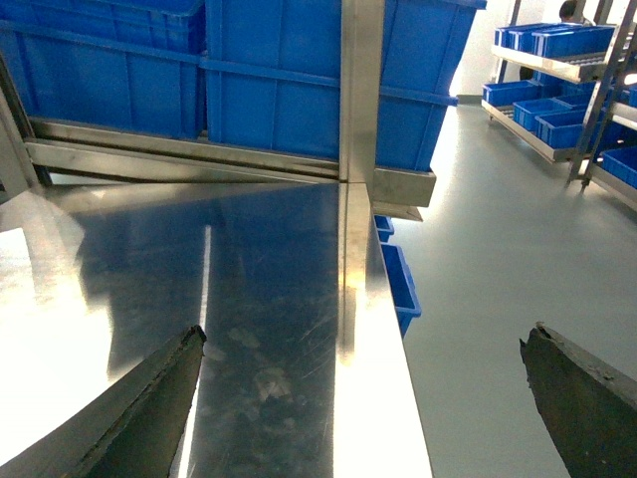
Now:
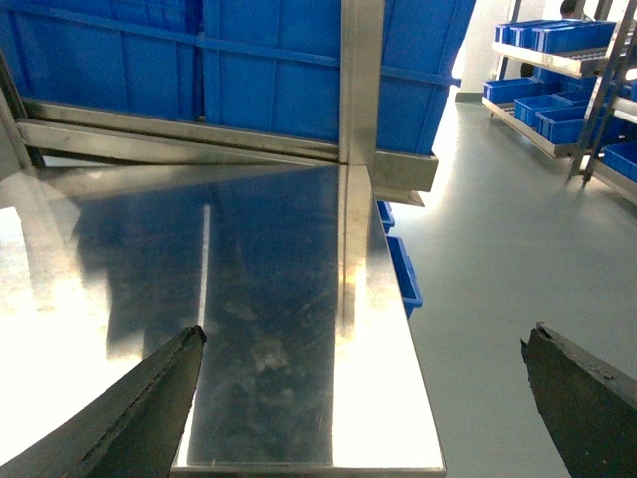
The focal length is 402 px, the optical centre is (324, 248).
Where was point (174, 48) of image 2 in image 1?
[178, 68]
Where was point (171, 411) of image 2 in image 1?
on the gripper
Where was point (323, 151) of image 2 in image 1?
[324, 168]
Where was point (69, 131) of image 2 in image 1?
[75, 150]
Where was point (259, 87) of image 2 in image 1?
[260, 106]
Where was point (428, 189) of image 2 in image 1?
[426, 205]
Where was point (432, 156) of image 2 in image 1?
[430, 173]
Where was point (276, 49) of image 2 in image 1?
[277, 70]
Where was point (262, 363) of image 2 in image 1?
[265, 392]
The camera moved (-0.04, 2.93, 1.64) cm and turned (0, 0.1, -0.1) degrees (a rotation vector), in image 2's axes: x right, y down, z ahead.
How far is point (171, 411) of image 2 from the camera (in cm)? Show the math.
Match in image 1: it moves with the camera, so can't triangulate
Estimated depth ≈ 8.7 cm
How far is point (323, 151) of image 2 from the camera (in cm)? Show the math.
Match in image 1: (324, 168)
Lens distortion: small
Corrected for the turn = (324, 168) rotated by (0, -0.1, 0.1) degrees = (323, 168)
Parallax in y = 168 - 151 = 17 px
Pixels from centre = 168 - 248 = -80 px
Depth = (focal length * move down - pixels from centre * move ahead) / parallax = (402 * 2.93 - (-80) * 1.64) / 17 = (1177.86 - (-131.2)) / 17 = 1309.06 / 17 = 77.0 cm
